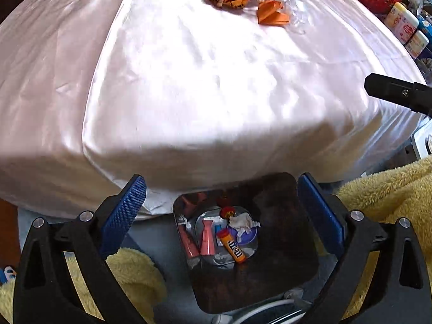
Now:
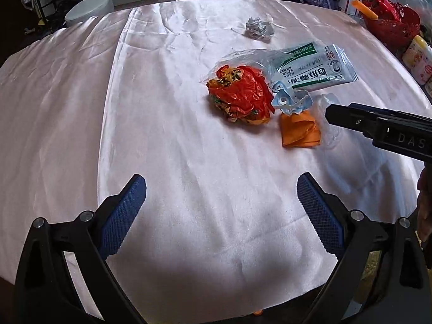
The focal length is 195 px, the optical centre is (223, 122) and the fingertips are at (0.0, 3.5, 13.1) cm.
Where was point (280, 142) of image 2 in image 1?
[256, 21]
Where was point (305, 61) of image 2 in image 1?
out of view
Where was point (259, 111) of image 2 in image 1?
out of view
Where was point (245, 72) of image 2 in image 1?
out of view
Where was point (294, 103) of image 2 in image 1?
out of view
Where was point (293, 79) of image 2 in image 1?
out of view
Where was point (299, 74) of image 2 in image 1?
out of view
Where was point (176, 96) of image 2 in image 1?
out of view
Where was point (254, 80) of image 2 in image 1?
out of view
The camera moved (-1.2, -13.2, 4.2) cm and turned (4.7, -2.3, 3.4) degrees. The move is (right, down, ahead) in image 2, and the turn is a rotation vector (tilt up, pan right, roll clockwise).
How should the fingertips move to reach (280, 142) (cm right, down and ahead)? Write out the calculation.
In image 1: (256, 21)
Lens distortion: too large to triangulate
Depth ≈ 18.7 cm
Right of the camera ≈ 5.7 cm
Down from the camera ≈ 2.0 cm
From the fingertips = (right, down, depth) - fingertips = (5.7, 2.0, 18.7) - (0.0, 3.5, 13.1) = (5.7, -1.5, 5.6) cm
Between the fingers? no
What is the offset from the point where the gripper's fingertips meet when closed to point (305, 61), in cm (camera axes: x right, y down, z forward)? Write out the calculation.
In image 1: out of view, so can't triangulate
Depth ≈ 19.3 cm
Right of the camera ≈ 9.1 cm
Down from the camera ≈ -6.6 cm
From the fingertips = (right, down, depth) - fingertips = (9.1, -6.6, 19.3) - (0.0, 3.5, 13.1) = (9.1, -10.1, 6.2) cm
Between the fingers? no
